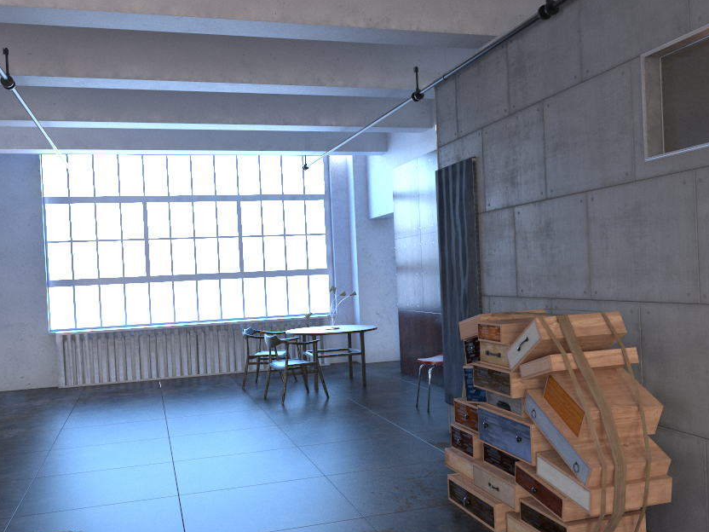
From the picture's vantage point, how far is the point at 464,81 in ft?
21.4

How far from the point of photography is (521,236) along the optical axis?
18.5 ft

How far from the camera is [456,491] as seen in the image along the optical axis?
4.95m

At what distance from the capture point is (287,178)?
13.3m

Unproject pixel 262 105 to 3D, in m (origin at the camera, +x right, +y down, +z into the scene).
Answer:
(-1.13, -1.99, 9.51)

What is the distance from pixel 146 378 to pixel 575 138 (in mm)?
9204

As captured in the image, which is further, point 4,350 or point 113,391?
point 4,350

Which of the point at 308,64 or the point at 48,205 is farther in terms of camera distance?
the point at 48,205

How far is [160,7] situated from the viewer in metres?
5.49

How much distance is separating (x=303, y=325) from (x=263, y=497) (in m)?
7.60

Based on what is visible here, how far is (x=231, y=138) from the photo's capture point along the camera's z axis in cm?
1136

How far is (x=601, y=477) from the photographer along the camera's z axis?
3.56 m

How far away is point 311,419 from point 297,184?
6.03m

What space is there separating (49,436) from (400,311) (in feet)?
17.6

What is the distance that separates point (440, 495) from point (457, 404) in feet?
2.10

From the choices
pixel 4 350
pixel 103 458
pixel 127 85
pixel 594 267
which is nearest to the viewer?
pixel 594 267

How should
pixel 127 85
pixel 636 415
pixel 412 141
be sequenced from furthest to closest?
pixel 412 141, pixel 127 85, pixel 636 415

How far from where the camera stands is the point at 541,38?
5241mm

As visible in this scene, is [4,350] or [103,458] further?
[4,350]

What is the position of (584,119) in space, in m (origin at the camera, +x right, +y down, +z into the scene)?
(1.46, -0.93, 4.76)

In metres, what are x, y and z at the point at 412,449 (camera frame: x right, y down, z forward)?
(0.51, 1.61, 6.57)

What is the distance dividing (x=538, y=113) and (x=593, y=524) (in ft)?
9.38

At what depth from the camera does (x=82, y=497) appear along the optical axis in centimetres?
570
